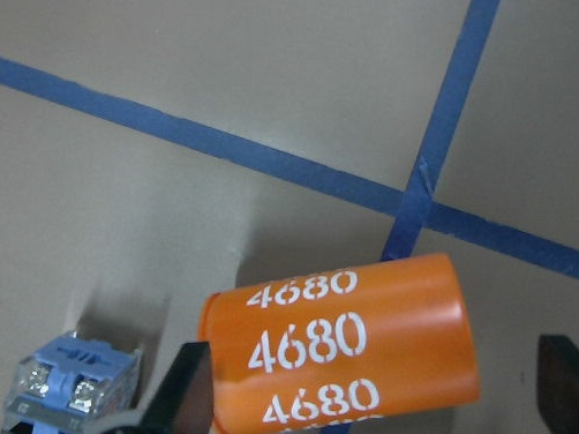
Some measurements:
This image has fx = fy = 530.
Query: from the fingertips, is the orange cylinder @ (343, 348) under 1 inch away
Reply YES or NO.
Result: YES.
